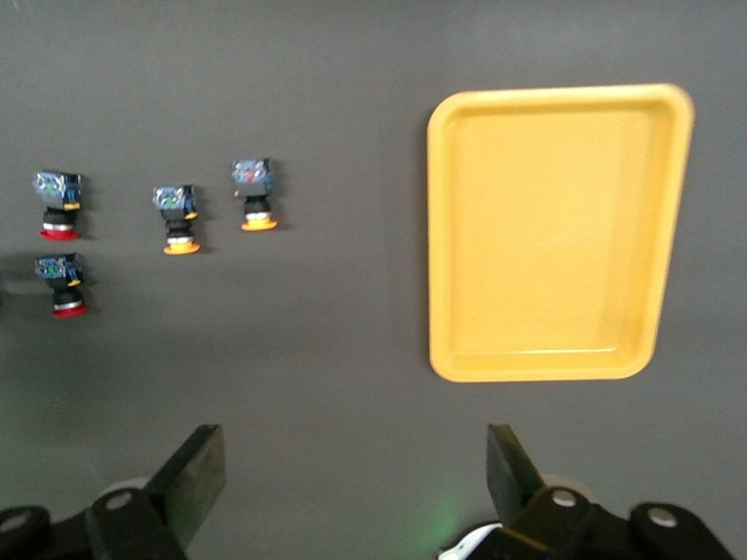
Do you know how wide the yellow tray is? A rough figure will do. Width-wise, the yellow tray comes in at 0.27 metres.
